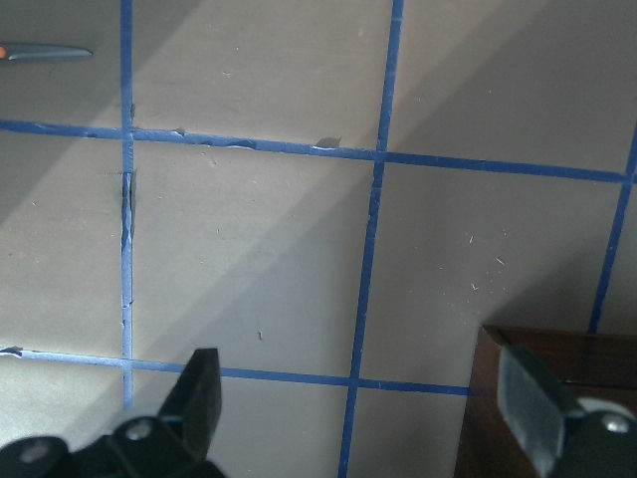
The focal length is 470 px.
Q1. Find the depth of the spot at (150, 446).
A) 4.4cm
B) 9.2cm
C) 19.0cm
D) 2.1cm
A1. B

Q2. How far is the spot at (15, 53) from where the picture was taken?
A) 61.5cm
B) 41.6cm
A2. B

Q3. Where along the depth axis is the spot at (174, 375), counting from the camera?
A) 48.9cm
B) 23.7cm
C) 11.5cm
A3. A

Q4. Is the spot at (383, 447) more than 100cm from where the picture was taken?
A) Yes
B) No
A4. B

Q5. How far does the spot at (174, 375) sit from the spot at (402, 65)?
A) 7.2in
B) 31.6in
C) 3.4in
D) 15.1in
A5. D

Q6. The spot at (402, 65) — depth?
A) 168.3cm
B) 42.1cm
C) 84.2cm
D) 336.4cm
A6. B

